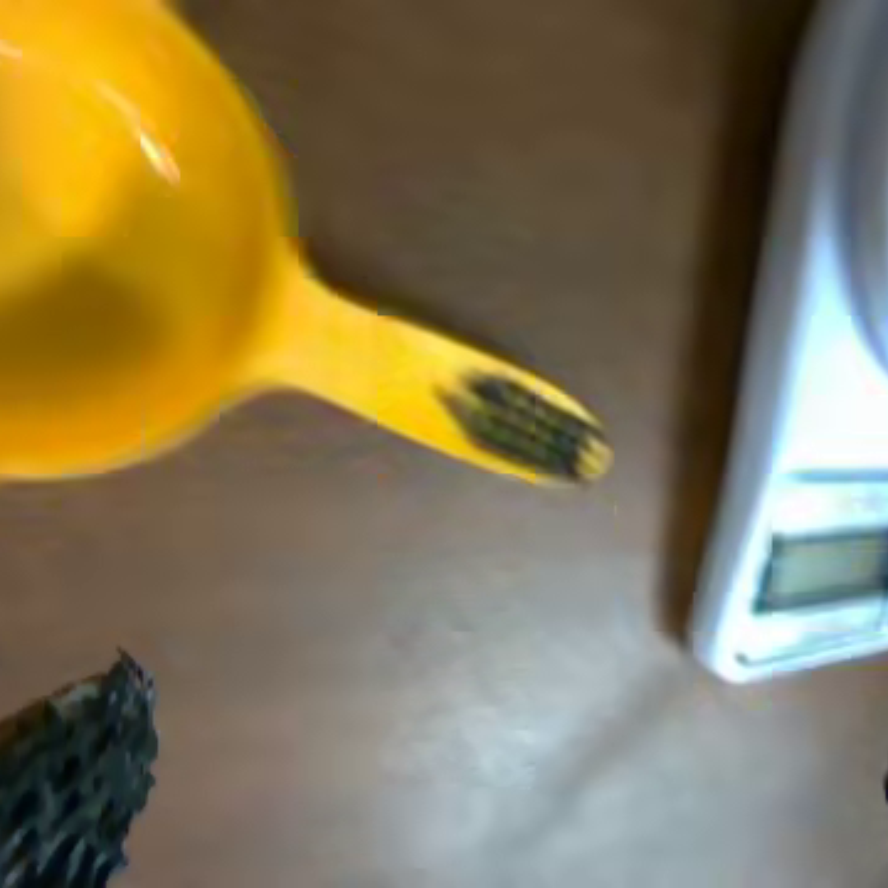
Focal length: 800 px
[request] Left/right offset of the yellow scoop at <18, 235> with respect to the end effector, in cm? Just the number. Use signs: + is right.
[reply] -7.9
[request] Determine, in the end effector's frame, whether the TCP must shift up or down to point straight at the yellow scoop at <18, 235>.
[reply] up
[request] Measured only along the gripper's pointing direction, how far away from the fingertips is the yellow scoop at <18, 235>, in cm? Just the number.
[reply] 5.4
